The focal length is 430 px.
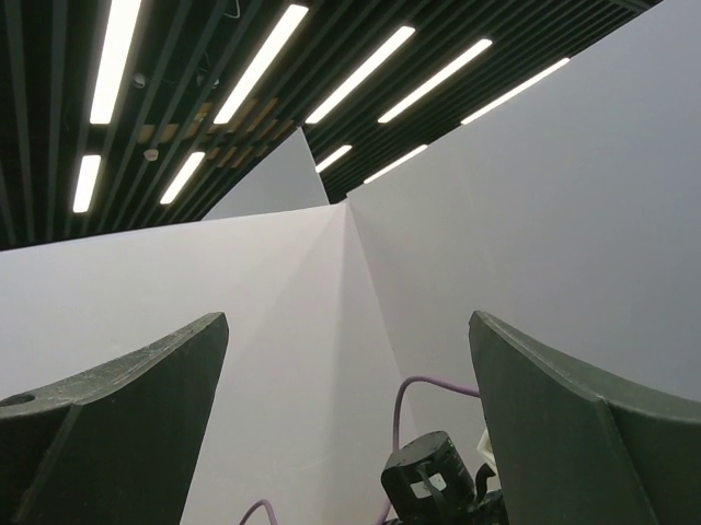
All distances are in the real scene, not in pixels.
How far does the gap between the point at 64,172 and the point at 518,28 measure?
10.986ft

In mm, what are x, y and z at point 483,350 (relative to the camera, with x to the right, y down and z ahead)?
(41, 26, 133)

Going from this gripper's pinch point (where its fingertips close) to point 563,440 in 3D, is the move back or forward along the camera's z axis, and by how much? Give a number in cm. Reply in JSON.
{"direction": "back", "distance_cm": 6.6}

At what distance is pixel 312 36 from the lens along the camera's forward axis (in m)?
2.34

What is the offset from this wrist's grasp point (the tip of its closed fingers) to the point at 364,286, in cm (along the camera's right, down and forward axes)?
(3.8, 3.3, 105.7)

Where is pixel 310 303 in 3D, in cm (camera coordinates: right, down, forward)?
(-10.4, 9.3, 110.6)

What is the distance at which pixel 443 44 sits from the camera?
2905 millimetres

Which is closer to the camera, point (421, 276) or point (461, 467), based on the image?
point (461, 467)

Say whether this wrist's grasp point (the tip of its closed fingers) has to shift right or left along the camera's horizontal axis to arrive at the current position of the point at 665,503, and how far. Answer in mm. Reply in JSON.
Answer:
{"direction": "right", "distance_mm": 46}

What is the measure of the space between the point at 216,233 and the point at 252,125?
2.41 m

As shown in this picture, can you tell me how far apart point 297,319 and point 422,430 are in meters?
0.47

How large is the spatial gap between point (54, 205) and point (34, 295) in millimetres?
3304

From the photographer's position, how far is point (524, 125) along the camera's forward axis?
0.82 meters

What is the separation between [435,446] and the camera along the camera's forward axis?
14.67 inches

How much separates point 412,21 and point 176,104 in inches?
58.79

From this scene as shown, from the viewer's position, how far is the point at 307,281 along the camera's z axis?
1114mm

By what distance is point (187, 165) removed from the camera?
3.51 metres

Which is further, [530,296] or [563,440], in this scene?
[530,296]

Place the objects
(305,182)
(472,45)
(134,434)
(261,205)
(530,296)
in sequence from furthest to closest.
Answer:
(472,45) > (261,205) > (305,182) > (530,296) > (134,434)

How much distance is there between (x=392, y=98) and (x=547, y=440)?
3.70 m

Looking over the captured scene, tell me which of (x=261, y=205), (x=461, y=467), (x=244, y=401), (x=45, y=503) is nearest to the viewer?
(x=45, y=503)

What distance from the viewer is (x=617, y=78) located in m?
0.69

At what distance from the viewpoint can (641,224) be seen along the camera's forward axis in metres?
0.70

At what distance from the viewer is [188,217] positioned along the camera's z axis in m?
4.64

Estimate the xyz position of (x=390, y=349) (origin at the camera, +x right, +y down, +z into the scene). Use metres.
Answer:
(0.111, 0.231, 1.211)

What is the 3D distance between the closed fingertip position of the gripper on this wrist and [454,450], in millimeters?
282

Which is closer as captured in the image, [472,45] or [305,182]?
[305,182]
